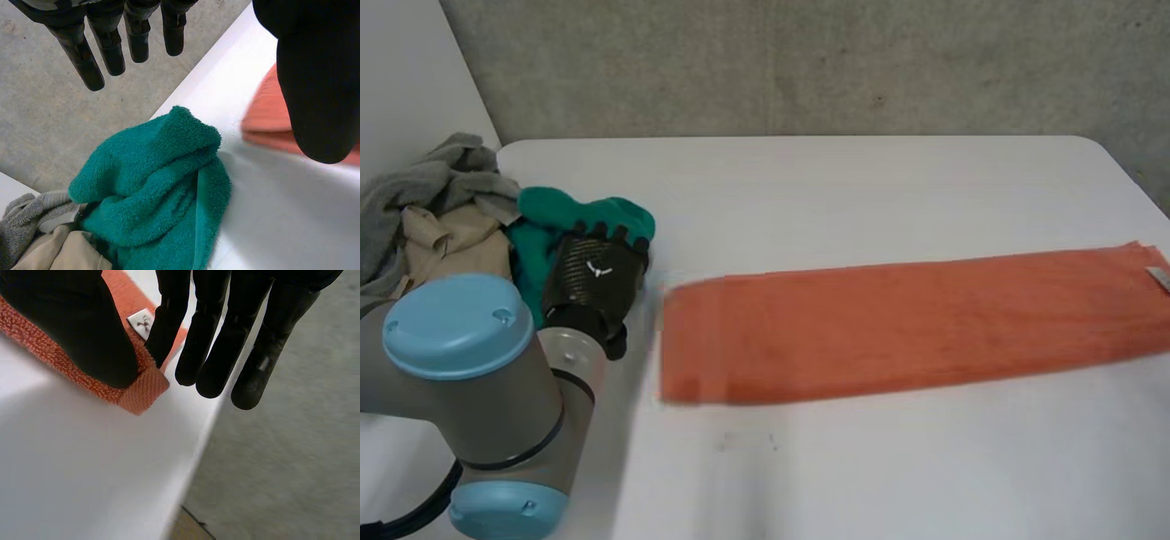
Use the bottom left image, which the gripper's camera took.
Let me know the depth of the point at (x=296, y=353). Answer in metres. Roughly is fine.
0.57
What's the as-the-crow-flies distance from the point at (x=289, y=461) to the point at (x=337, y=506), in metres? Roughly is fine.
0.23
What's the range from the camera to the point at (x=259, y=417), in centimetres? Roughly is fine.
68
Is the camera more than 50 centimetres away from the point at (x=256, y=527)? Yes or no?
Yes
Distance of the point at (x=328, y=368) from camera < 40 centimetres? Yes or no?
No
